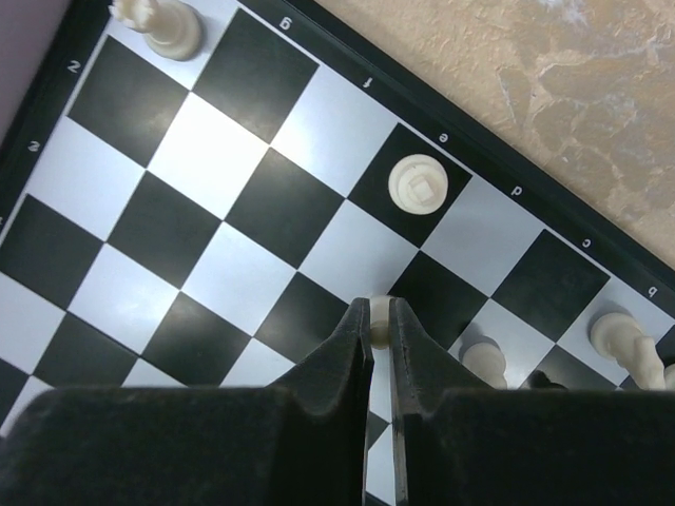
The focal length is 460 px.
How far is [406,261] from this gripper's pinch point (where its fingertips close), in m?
0.023

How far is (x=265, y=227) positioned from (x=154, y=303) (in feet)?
0.169

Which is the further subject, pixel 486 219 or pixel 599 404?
pixel 486 219

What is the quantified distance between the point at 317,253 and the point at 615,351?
0.111 metres

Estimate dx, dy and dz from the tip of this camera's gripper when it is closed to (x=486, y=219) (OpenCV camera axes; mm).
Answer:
(38, -29, 8)

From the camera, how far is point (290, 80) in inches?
6.09

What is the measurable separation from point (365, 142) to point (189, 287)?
8.3cm

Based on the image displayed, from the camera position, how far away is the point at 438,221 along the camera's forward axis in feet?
0.520

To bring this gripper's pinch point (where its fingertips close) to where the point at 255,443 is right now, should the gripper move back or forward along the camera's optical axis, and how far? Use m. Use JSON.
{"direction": "back", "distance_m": 0.116}

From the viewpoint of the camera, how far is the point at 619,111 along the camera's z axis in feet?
0.522

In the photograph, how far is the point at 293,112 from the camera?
0.157m

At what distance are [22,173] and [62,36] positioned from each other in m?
0.049

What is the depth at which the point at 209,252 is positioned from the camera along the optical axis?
0.170 meters

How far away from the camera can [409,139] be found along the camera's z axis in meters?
0.154

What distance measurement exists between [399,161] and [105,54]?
0.340ft

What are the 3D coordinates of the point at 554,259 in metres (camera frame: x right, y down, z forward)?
(0.077, 0.002, 0.156)

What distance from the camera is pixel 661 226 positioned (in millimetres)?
165

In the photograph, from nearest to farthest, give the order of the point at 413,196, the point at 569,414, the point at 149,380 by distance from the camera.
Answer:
the point at 569,414
the point at 413,196
the point at 149,380

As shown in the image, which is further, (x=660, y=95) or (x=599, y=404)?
(x=660, y=95)

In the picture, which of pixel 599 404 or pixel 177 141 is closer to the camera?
pixel 599 404

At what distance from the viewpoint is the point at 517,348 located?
0.541 ft

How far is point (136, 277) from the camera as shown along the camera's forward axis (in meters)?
0.175

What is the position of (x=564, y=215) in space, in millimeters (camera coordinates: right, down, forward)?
(80, -13, 153)

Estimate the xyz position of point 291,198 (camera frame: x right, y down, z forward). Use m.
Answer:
(-0.015, -0.019, 0.163)

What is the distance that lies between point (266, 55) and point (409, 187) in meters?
0.064

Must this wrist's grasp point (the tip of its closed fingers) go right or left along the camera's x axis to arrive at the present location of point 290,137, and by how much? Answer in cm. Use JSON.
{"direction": "left", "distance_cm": 3.0}

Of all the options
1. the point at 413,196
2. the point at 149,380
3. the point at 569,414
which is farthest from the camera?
the point at 149,380
